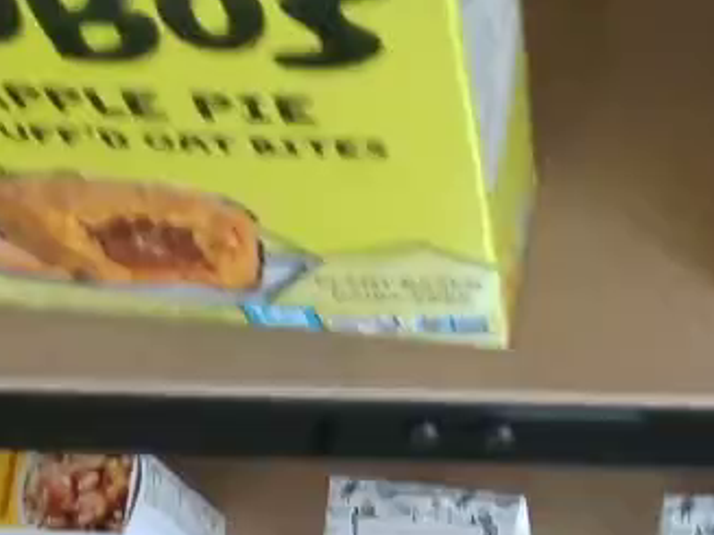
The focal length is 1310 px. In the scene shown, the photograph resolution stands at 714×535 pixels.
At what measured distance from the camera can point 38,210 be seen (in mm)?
298

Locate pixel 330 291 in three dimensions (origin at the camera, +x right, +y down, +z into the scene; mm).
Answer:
(-6, 6, 312)

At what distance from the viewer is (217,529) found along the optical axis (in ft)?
3.23

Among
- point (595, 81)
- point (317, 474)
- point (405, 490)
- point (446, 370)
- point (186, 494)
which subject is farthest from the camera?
point (317, 474)

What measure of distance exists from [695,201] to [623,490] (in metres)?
0.66

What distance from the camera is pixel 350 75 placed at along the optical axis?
0.763 ft

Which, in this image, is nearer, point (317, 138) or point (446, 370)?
point (317, 138)

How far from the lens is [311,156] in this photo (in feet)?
0.85

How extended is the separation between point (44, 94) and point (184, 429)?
14.8 cm

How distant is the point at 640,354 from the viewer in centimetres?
32.5

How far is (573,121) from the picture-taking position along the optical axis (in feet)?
1.16

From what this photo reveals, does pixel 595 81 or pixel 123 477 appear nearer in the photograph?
pixel 595 81

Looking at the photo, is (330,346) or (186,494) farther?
(186,494)

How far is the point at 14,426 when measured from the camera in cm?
39.3

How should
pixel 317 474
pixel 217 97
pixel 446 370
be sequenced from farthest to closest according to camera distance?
1. pixel 317 474
2. pixel 446 370
3. pixel 217 97

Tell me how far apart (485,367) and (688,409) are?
5.3cm

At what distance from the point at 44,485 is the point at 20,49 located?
0.62m

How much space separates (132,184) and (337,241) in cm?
4.4

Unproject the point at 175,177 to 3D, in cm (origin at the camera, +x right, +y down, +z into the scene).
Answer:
(-3.6, -1.8, 27.4)

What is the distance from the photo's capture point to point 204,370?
13.59 inches

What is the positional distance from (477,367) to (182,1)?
0.14 meters

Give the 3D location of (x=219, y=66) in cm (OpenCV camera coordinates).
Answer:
(-2.3, -3.4, 23.6)

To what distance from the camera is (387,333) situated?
0.33 meters
